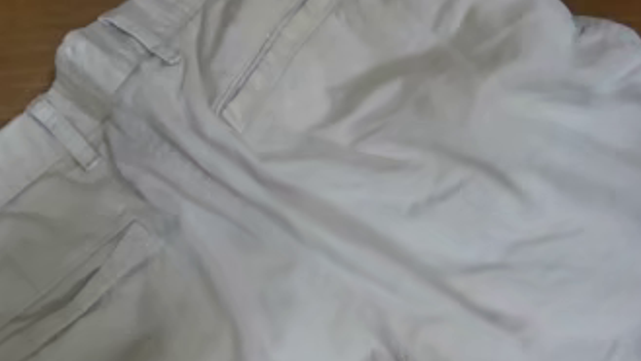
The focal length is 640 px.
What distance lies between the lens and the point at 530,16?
468 millimetres

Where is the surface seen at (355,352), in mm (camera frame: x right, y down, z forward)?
(21, 109, 409)

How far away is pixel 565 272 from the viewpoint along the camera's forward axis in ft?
1.483

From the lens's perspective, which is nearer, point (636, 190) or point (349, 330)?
point (349, 330)

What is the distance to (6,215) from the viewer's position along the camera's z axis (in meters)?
0.363

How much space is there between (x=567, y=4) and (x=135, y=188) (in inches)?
12.82

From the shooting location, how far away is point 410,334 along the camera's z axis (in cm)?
41.9

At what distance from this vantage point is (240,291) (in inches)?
15.54

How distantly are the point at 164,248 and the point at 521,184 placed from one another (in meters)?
0.241

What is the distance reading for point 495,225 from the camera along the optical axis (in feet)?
1.454

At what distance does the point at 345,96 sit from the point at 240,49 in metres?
0.076

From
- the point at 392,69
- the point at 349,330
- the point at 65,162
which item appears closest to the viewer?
the point at 65,162

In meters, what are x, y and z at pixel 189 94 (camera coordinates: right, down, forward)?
(-0.084, -0.055, 0.401)

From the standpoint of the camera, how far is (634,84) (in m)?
0.481

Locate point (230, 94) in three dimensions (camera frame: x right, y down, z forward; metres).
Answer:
(-0.059, -0.055, 0.408)

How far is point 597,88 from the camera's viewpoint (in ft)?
1.555

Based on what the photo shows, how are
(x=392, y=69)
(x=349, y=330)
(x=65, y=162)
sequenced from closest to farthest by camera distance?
(x=65, y=162) → (x=349, y=330) → (x=392, y=69)

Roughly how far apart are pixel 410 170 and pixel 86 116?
21.3 centimetres

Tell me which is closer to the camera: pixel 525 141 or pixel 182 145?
pixel 182 145

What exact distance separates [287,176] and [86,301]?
0.488 feet

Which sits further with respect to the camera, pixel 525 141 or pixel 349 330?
pixel 525 141

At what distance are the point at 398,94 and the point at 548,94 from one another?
0.349 ft

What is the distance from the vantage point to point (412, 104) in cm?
43.9
